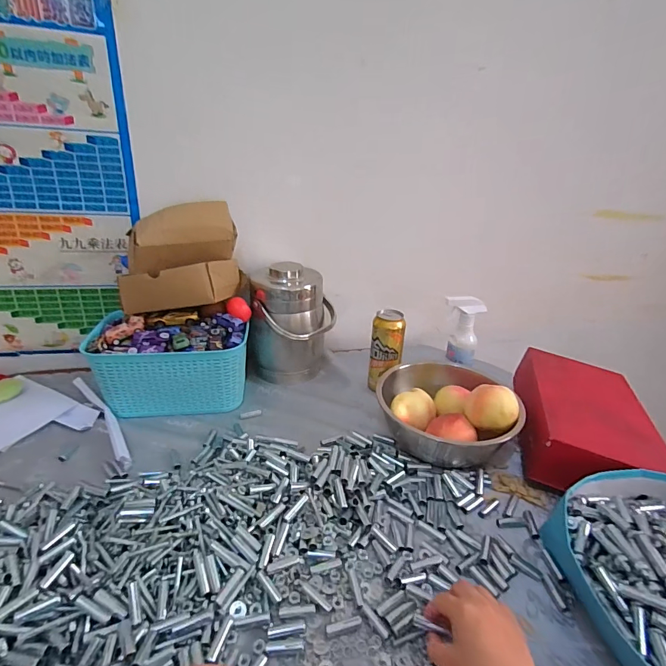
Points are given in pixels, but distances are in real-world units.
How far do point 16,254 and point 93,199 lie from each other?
0.184 m

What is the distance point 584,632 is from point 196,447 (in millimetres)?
567

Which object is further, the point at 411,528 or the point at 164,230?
the point at 164,230

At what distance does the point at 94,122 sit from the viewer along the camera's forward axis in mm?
717

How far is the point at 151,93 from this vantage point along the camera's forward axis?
739 millimetres

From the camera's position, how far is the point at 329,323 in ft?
2.861

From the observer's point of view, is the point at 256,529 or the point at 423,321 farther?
the point at 423,321

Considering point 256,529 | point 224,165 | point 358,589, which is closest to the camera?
point 358,589

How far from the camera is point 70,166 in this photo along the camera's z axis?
73.9 centimetres

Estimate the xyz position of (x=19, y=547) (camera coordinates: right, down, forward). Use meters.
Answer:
(-0.366, 0.251, 0.471)

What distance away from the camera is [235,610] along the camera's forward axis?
43.9cm

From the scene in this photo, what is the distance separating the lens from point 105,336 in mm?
700

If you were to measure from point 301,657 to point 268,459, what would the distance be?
24.7 cm

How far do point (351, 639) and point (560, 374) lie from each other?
55.0 cm

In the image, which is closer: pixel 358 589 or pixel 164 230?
pixel 358 589

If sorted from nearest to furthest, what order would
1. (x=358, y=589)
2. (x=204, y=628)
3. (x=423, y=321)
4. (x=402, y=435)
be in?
(x=204, y=628)
(x=358, y=589)
(x=402, y=435)
(x=423, y=321)

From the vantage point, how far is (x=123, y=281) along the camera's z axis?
0.726 meters

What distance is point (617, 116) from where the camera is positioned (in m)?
1.073

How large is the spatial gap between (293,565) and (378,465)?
7.61 inches

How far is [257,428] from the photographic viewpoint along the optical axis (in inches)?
28.70

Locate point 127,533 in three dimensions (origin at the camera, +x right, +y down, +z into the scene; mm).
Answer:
(-249, 242, 486)

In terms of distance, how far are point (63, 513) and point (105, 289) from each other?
0.479 meters

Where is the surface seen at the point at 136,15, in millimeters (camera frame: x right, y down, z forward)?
(-327, -529, 672)
